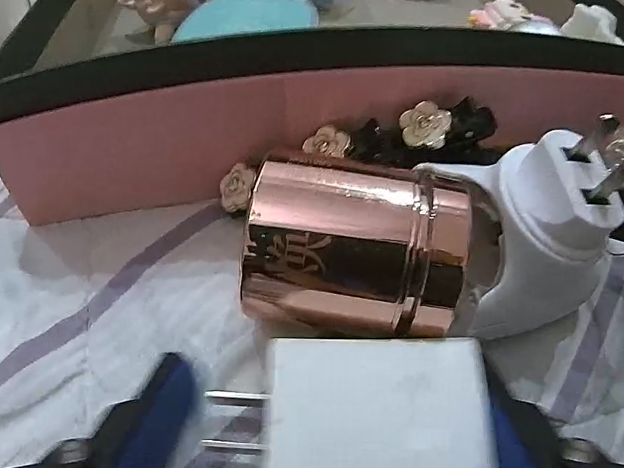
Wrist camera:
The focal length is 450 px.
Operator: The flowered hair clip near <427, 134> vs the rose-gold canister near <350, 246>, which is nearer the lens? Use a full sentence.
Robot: In this photo, of the flowered hair clip near <427, 134> and the rose-gold canister near <350, 246>, the one closer to the camera is the rose-gold canister.
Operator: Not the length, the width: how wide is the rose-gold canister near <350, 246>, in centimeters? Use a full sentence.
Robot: To fit around the rose-gold canister near <350, 246>, the fingers should spread 5.1 centimeters.
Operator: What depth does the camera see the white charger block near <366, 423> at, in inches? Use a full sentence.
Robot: The white charger block near <366, 423> appears at a camera distance of 3.6 inches.
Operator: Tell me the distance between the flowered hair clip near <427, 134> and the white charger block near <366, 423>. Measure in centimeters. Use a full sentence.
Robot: The vector from the flowered hair clip near <427, 134> to the white charger block near <366, 423> has a length of 8.5 centimeters.
